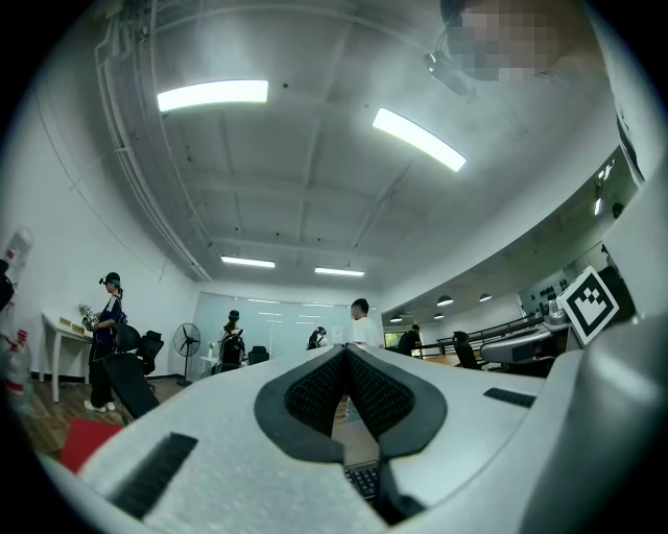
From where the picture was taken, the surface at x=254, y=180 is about 251.1 centimeters away.
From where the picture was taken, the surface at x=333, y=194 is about 290.7 centimeters away.
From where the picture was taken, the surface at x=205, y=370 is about 234.5 centimeters away.
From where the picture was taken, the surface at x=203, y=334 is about 313.0 centimeters away.
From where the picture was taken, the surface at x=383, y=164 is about 240.8 centimeters away.
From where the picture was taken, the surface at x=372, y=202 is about 313.7 centimeters away.
